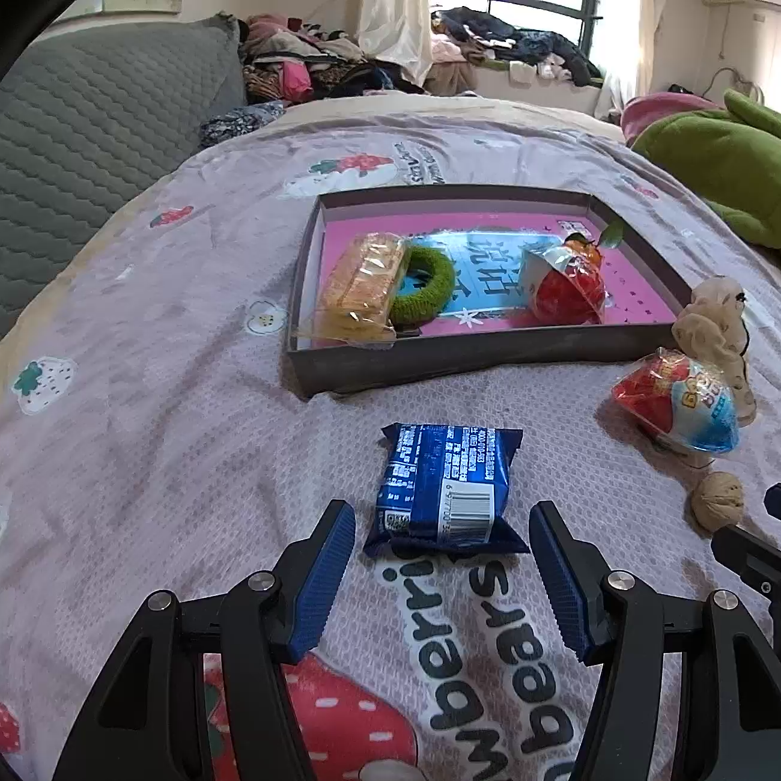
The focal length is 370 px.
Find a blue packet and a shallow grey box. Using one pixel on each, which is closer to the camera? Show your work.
Blue packet: at (443, 497), depth ~ 14.6 cm
Shallow grey box: at (342, 370), depth ~ 19.5 cm
Depths: 14.6 < 19.5
Closer to the camera: blue packet
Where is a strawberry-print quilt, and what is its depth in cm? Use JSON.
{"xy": [145, 454], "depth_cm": 16.1}
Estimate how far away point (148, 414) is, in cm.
17.5
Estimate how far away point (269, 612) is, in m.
0.07
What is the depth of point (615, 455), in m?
0.18
